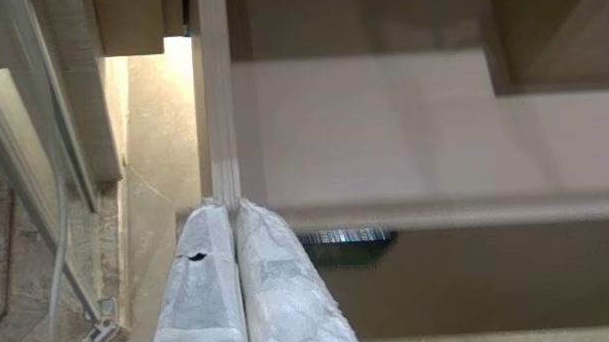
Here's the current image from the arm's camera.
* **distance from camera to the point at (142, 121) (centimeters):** 81.8
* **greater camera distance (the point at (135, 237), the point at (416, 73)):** point at (135, 237)
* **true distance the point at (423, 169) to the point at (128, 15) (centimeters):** 28.1
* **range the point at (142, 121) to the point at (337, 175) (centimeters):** 37.2
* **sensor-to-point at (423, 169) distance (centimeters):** 54.7
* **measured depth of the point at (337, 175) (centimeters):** 53.3
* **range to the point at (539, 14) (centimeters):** 55.4
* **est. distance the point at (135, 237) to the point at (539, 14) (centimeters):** 45.5
